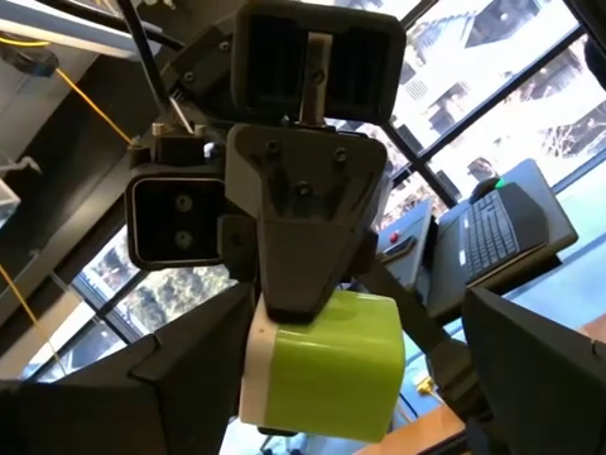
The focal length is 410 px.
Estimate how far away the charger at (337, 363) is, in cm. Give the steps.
True size ≈ 3.7 cm
Edge pixels: (246, 352), (402, 372)
Size in pixels = √((402 - 246)² + (372 - 352)²) = 157 px
Distance from the camera = focal length × true size / size in pixels = 410 × 3.7 / 157 = 9.7 cm
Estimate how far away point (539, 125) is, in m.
2.914
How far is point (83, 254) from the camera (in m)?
3.659
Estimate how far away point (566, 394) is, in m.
0.068
